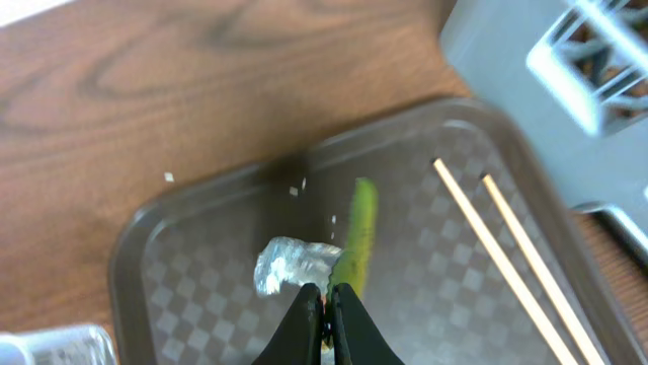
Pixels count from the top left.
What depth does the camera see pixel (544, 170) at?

22.9 centimeters

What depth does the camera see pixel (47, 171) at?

25.8 centimeters

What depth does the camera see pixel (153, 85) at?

27.4 centimeters

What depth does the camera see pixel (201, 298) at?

22.3 centimeters

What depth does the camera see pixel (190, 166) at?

25.2 centimeters

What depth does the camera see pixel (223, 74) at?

27.4 centimeters

